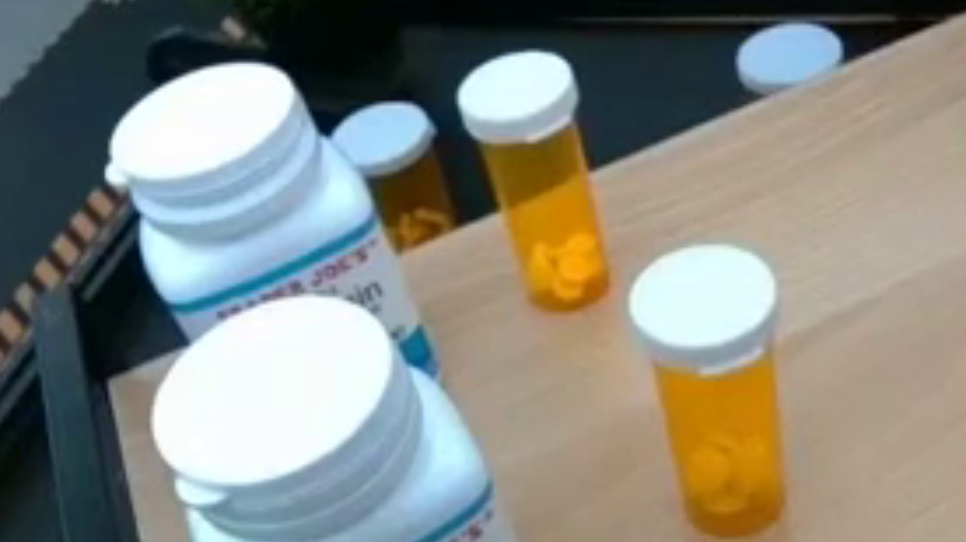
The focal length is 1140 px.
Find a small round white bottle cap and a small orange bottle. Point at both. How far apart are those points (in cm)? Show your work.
Small round white bottle cap: pixel (519, 89), depth ~ 25.5 cm
Small orange bottle: pixel (705, 295), depth ~ 20.3 cm
Gap in the image plane ~ 6.5 cm
Depth gap = 25.5 - 20.3 = 5.2 cm
Total distance = sqrt(gap in the image plane**2 + depth gap**2) = sqrt(6.5**2 + 5.2**2) = 8.3 cm
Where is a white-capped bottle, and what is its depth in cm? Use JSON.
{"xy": [334, 480], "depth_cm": 16.7}
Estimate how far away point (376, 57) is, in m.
0.611
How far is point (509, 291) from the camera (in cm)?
30.4
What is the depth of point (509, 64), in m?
0.262
